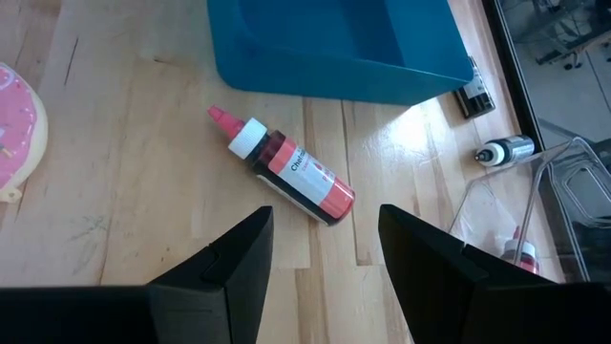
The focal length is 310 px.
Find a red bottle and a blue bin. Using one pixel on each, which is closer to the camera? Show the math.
Red bottle: at (281, 161), depth ≈ 20.6 cm
Blue bin: at (366, 51), depth ≈ 34.3 cm
Comparison: 20.6 < 34.3
Closer: red bottle
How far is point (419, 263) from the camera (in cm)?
7.7
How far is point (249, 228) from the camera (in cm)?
8.5
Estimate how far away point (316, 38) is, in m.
0.308
